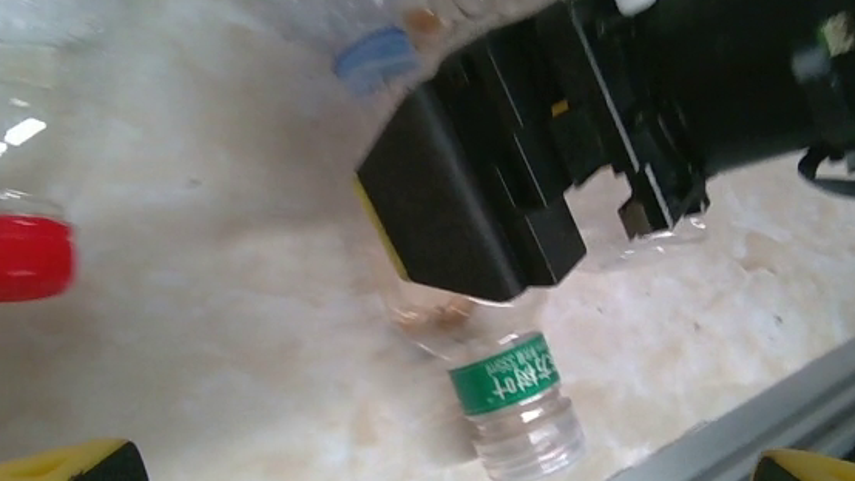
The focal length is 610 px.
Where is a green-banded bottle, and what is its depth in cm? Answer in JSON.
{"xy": [519, 395], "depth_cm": 21.7}
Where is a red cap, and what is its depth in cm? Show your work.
Position in the image: (13, 256)
Edge pixels: (16, 215), (16, 301)
Span in pixels = 301 − 215 = 86 px
Actual span ≈ 2.5 cm
Depth = focal length × actual span ÷ span in pixels = 610 × 2.5 ÷ 86 = 17.7 cm
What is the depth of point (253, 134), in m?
0.247
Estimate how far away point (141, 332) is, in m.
0.210
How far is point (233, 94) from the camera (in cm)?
24.8
